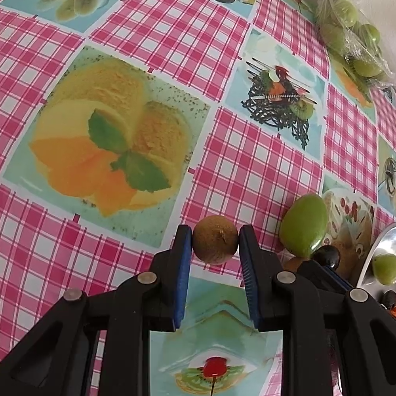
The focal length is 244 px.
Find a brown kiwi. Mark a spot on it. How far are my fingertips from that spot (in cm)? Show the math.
Where the fingertips would meet: at (212, 233), depth ≈ 13.1 cm
Brown kiwi: at (214, 246), depth ≈ 11.5 cm
Forward = object depth - fingertip depth = 11.5 - 13.1 = -1.6 cm
Right of the fingertips ≈ 0.1 cm
Down from the fingertips ≈ 0.2 cm
Total distance = √(forward² + right² + down²) = √((-1.6)² + 0.1² + 0.2²) = 1.6 cm
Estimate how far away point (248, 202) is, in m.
0.185
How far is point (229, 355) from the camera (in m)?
0.145
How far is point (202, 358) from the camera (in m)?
0.137
